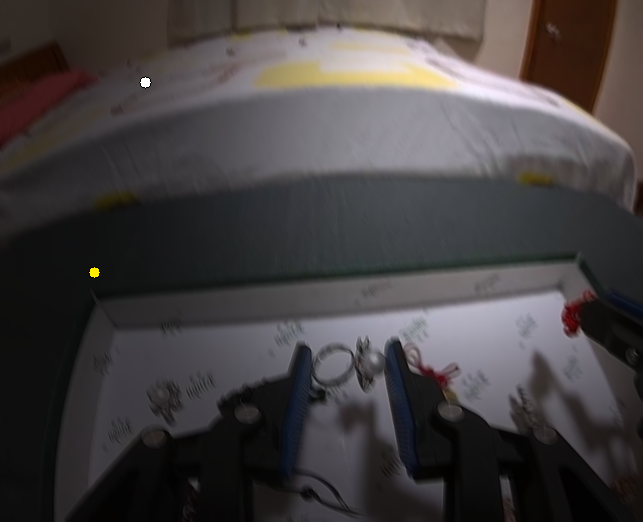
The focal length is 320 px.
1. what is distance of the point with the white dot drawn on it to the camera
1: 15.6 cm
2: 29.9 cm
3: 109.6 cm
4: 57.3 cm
4
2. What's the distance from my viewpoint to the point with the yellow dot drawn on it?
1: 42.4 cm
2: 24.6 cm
2
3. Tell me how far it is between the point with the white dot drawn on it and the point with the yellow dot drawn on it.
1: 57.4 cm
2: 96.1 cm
1
